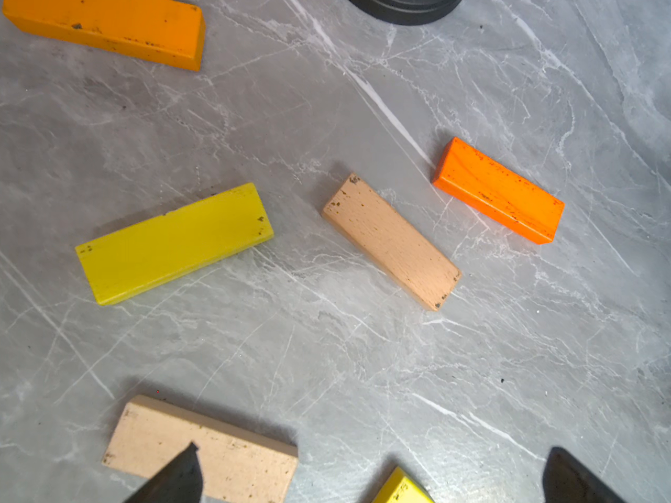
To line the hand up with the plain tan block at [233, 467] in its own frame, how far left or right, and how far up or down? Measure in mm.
73 mm left, then 77 mm down.
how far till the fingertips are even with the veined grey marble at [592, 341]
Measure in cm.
~14.2 cm.
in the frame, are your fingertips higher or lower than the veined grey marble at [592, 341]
Lower.
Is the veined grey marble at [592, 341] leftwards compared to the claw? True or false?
False.
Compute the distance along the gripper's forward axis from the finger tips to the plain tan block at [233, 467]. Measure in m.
~0.055 m.
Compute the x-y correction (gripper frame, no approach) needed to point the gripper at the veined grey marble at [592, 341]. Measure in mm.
156 mm right, then 70 mm down.
